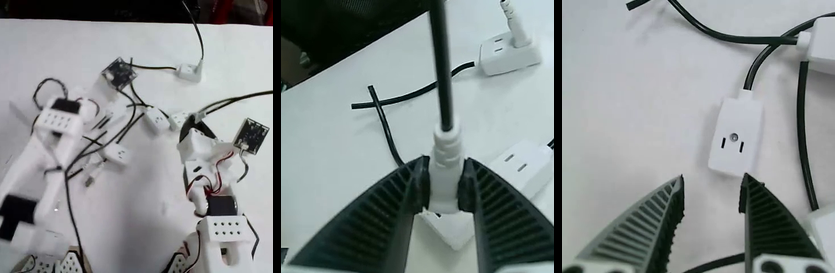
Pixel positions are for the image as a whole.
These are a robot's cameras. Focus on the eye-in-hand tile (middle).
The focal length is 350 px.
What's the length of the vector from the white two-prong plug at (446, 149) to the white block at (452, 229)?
approx. 12.3 cm
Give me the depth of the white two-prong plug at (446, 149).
approx. 12.2 cm
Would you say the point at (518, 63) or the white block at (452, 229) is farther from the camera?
the point at (518, 63)
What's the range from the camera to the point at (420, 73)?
approx. 37.4 cm
